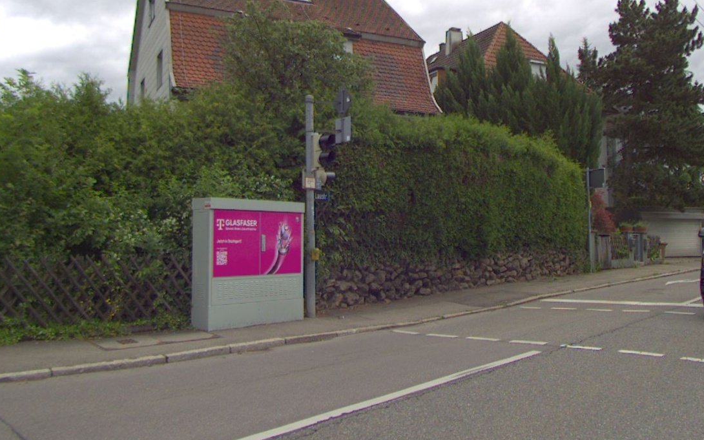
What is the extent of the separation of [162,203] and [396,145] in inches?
191

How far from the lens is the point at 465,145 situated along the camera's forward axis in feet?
47.3

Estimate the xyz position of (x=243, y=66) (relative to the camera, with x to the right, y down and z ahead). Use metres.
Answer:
(-2.29, -3.12, 13.30)

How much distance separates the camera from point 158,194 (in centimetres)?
1036

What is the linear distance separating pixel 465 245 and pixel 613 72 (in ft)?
65.2

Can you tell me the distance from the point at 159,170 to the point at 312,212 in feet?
9.17

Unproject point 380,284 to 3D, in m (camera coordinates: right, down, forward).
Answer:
(0.60, 1.29, 13.39)

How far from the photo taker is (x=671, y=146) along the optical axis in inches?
1289

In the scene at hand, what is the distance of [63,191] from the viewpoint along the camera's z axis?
1098 cm

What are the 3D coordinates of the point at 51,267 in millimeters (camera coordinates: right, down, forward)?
(-4438, 668, 9344)

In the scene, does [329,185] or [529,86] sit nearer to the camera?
[329,185]

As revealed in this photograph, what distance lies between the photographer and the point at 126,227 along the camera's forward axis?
389 inches

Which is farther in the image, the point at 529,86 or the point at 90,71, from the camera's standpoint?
the point at 529,86

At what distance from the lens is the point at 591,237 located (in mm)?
21585

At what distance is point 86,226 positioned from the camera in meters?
9.17

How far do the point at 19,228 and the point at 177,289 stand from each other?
7.79ft

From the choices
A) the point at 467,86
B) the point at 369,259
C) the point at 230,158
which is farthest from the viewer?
the point at 467,86

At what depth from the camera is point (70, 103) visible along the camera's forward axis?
1173 cm

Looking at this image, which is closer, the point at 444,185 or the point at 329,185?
the point at 329,185

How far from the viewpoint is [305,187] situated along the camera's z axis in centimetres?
1111

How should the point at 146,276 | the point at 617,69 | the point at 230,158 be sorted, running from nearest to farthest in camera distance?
1. the point at 146,276
2. the point at 230,158
3. the point at 617,69

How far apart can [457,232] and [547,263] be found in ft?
17.8

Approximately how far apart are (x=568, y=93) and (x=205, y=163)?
16.4 m
